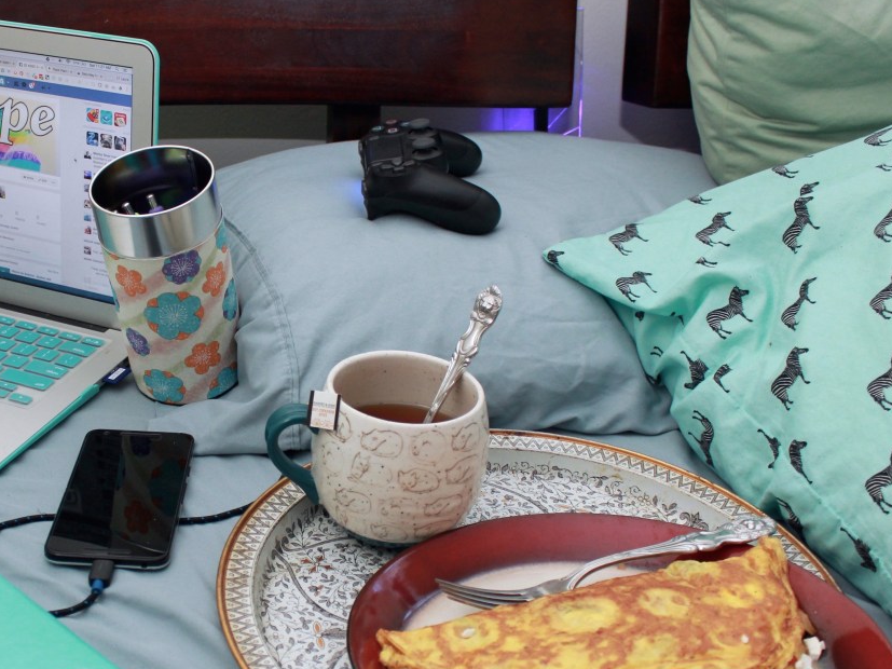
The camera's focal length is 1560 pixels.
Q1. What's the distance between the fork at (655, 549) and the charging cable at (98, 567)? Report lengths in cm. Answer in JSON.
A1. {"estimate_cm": 28.8}

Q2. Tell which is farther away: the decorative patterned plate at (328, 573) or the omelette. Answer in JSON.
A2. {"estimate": "decorative patterned plate"}

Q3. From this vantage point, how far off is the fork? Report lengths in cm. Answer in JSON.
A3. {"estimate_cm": 78.1}

